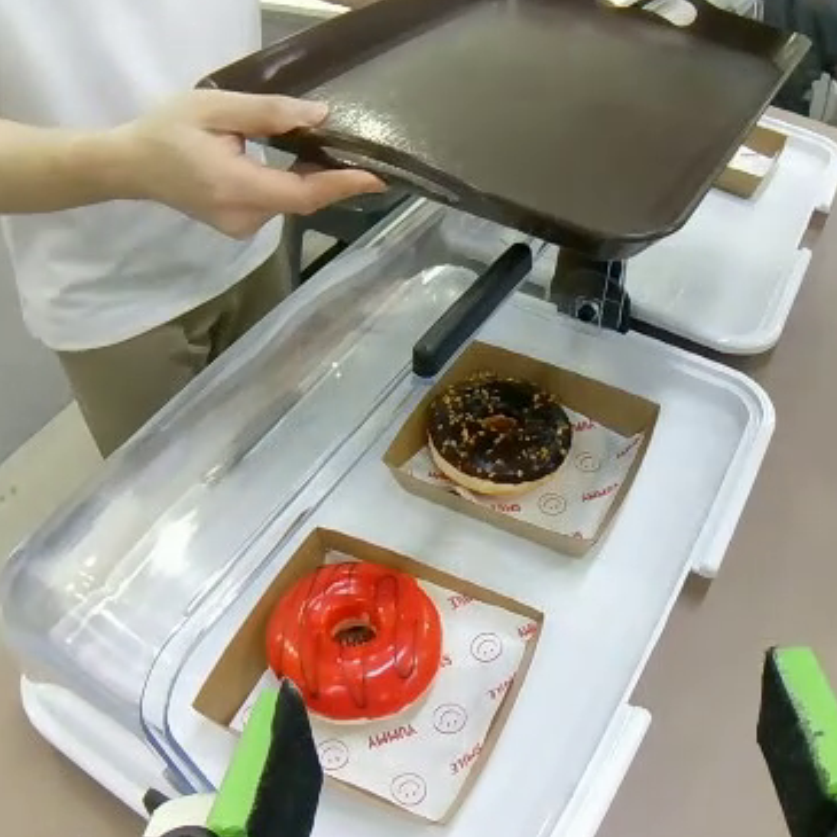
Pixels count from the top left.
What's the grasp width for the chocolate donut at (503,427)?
9.2 centimetres
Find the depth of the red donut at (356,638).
42.5 centimetres
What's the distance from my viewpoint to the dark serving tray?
50.4 centimetres
